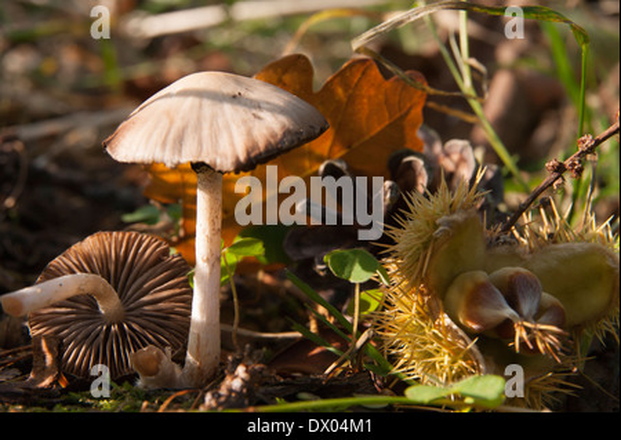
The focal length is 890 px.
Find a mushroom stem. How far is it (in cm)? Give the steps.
Pixel: (206, 280)
Edge pixels: (200, 385), (209, 167)
Apparent size = √((209 − 200)² + (385 − 167)²) = 218 px
Real size ≈ 6.0 cm
Distance from the camera = focal length × real size ÷ apparent size = 890 × 6.0 ÷ 218 = 24.5 cm
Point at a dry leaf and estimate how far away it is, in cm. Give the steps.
Pixel: (347, 138)
Edge pixels: (162, 202), (421, 80)
Apparent size = √((421 − 162)² + (202 − 80)²) = 286 px
Real size ≈ 9.1 cm
Distance from the camera = focal length × real size ÷ apparent size = 890 × 9.1 ÷ 286 = 28.3 cm
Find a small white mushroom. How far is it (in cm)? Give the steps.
Pixel: (211, 149)
Edge pixels: (189, 384), (222, 75)
Apparent size = √((222 − 189)² + (384 − 75)²) = 311 px
Real size ≈ 7.9 cm
Distance from the camera = focal length × real size ÷ apparent size = 890 × 7.9 ÷ 311 = 22.6 cm
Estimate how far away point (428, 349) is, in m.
0.234
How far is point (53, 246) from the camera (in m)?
0.336
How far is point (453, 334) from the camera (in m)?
0.230
